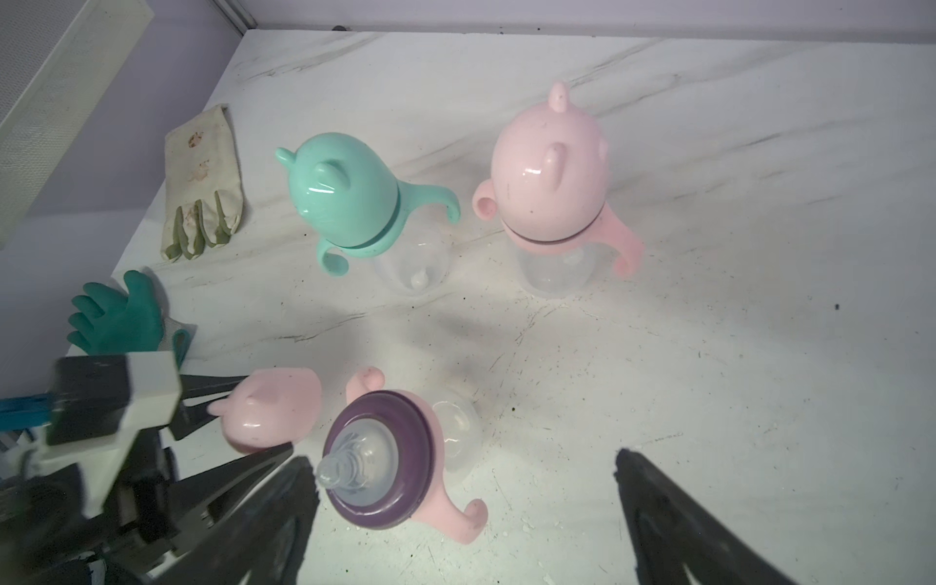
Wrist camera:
distance, fingertips to the uncapped bottle located at (386, 457) - 9.5cm.
finger-to-loose pink dome cap located at (274, 405) gap - 21.9cm.
required lateral move for the mint eared cap located at (344, 196) - Left.
the mint eared cap located at (344, 196) ahead of fingertips along the gripper's pointing direction - 14.4cm.
